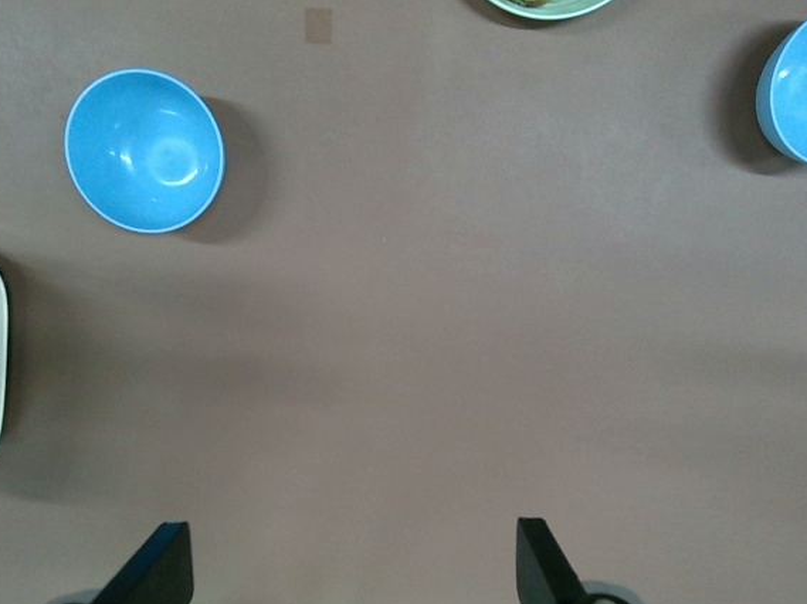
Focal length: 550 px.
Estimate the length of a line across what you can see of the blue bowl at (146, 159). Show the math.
Real size ~ 13.4 cm
Edges: (145, 70), (145, 231)
Size in pixels = 231 - 70 = 161 px
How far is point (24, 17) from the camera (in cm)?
49.1
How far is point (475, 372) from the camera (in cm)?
57.0
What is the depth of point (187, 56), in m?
0.500
